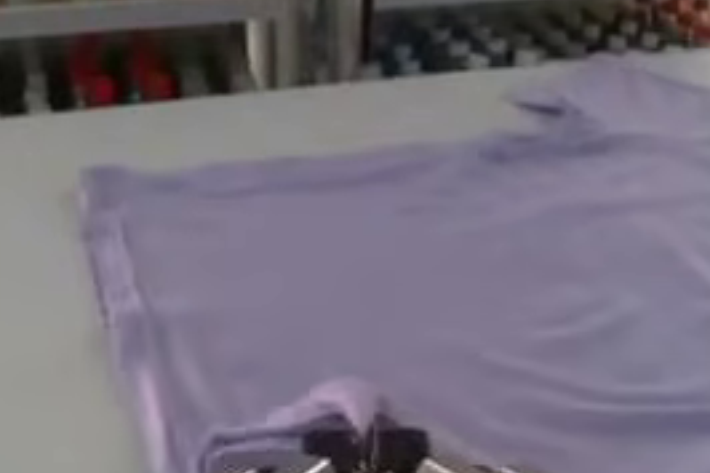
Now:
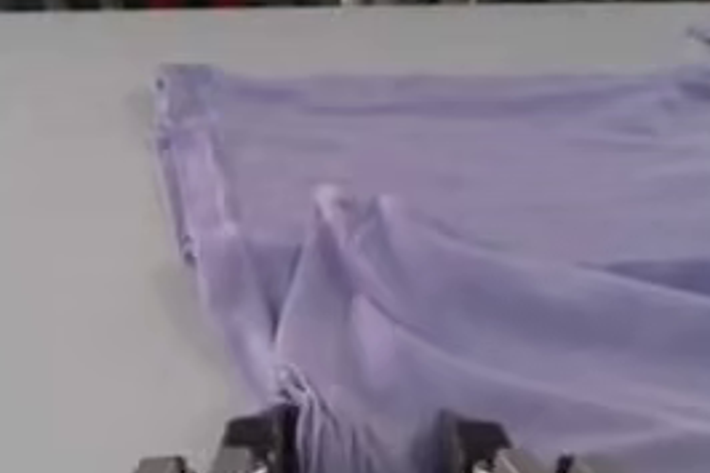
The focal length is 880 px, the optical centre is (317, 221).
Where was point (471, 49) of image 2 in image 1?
[329, 127]
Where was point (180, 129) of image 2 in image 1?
[98, 223]
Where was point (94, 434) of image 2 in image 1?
[51, 451]
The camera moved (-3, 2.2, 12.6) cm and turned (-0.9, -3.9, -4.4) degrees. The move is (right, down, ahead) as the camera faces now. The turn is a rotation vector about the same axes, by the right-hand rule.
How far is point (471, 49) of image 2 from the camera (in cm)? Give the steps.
Same point in image 1: (329, 127)
Lens distortion: small
Without the rotation = (329, 127) rotated by (0.9, 3.9, 4.4) degrees = (397, 116)
Disparity in x = 397 - 471 = -74 px
Pixels from centre = 397 - 317 = 80 px
Depth = (focal length × move right - pixels from centre × move ahead) / disparity = (880 × (-3) - 80 × 12.6) / (-74) = (-2640 - 1008) / (-74) = -3648 / (-74) = 49.3 cm
